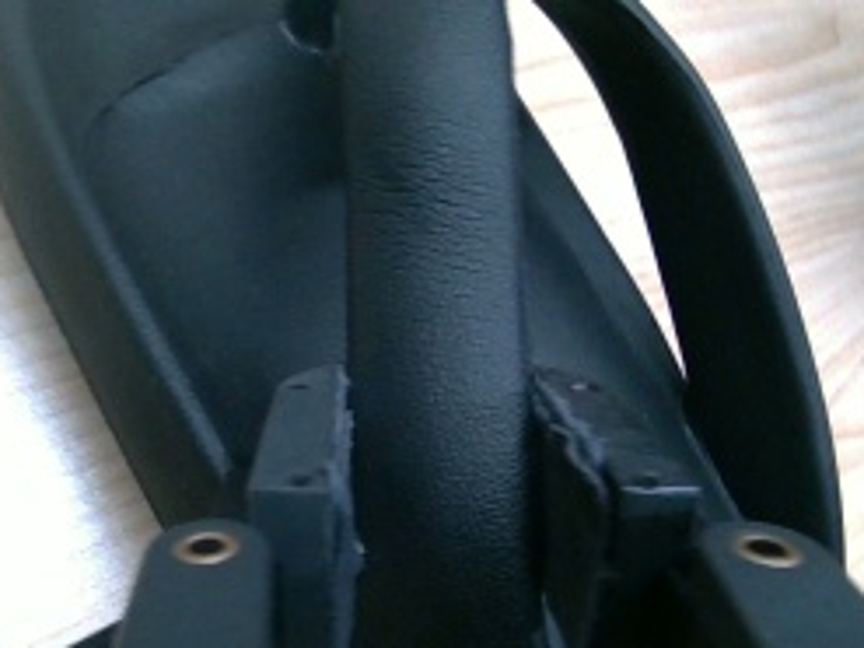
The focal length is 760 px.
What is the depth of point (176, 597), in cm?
6.4
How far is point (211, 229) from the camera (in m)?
0.121
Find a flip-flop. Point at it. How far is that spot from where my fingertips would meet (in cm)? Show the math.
Where the fingertips would meet: at (428, 433), depth ≈ 11.2 cm
Flip-flop: at (295, 204), depth ≈ 13.6 cm
Forward = object depth - fingertip depth = 13.6 - 11.2 = 2.4 cm
Right of the fingertips ≈ -2.1 cm
Down from the fingertips ≈ -4.0 cm
Distance = √(forward² + right² + down²) = √(2.4² + (-2.1)² + (-4.0)²) = 5.1 cm
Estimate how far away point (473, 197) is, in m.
0.091
